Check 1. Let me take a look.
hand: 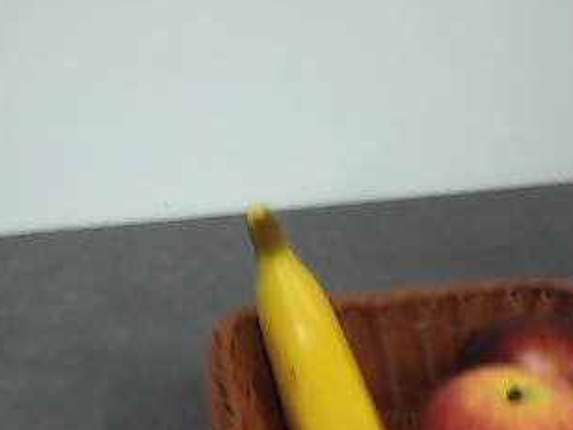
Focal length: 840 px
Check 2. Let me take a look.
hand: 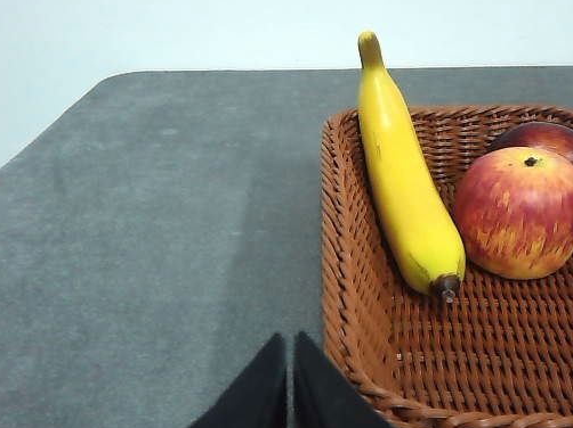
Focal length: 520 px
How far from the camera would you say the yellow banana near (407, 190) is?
31.2 centimeters

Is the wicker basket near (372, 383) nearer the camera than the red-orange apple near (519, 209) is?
yes

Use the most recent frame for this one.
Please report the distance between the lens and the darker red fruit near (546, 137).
32.8 centimeters

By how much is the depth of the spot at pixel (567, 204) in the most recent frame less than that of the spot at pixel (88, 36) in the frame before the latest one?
40.1 centimeters

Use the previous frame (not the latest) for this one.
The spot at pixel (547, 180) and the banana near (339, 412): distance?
49.7 centimeters

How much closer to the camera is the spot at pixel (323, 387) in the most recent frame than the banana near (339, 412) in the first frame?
25.7 centimeters

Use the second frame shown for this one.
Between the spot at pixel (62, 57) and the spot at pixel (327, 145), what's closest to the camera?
the spot at pixel (327, 145)

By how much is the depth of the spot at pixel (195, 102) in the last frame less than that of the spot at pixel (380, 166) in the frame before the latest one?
13.7 centimeters

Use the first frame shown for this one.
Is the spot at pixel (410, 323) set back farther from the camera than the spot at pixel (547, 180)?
no

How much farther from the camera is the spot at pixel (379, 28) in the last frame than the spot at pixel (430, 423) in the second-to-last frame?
34.5 centimeters

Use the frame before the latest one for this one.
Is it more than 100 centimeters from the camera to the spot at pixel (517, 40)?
no

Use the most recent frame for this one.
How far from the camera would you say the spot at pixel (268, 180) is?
43.4 centimeters

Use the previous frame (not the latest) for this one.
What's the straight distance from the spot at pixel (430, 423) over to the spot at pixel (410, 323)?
10.9 centimeters

